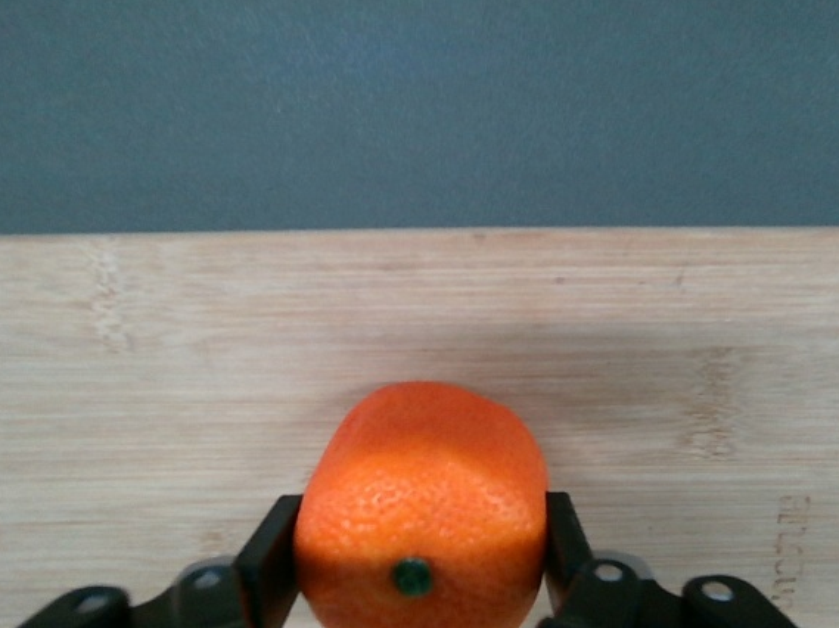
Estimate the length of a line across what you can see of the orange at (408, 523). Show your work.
Physical size ~ 5.9 cm
Edges: (297, 521), (546, 527)
Apparent size = sqrt((546 - 297)**2 + (527 - 521)**2) = 249 px
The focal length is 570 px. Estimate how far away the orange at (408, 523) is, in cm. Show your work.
Distance = focal length * physical size / apparent size = 570 * 5.9 / 249 = 13.5 cm
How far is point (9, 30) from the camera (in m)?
0.17
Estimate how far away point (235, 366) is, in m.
0.17
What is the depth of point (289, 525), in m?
0.14
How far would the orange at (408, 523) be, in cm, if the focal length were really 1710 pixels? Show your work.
Distance = focal length * physical size / apparent size = 1710 * 5.9 / 249 = 40.5 cm
